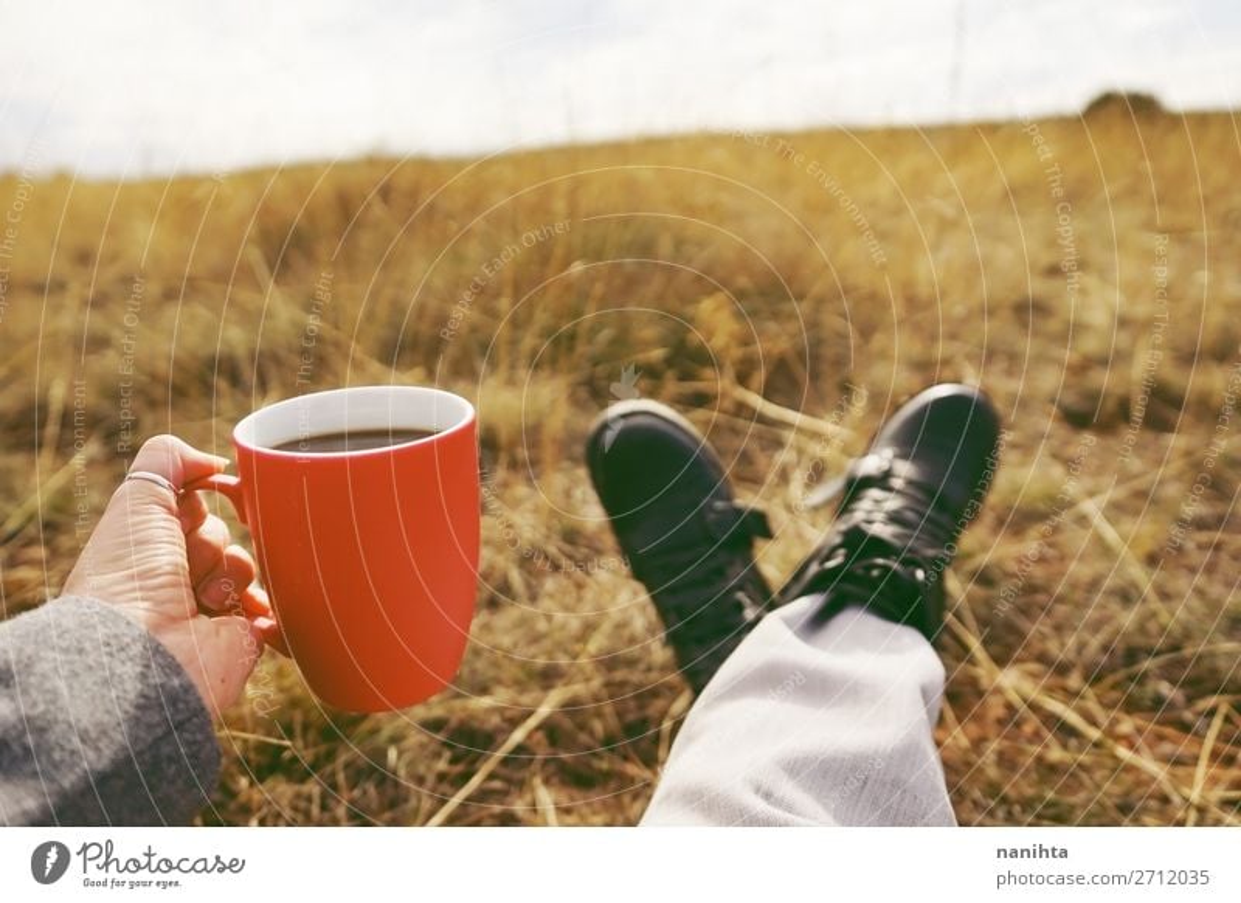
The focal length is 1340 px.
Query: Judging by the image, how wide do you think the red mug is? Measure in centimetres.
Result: 8.2 cm.
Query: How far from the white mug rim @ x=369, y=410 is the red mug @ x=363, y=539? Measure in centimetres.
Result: 5.4 cm.
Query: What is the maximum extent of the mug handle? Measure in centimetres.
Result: 7.2 cm.
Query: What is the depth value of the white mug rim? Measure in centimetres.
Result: 50.4 cm.
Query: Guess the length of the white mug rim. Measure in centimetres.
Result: 8.9 cm.
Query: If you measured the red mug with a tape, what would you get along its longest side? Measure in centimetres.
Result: 11.9 cm.
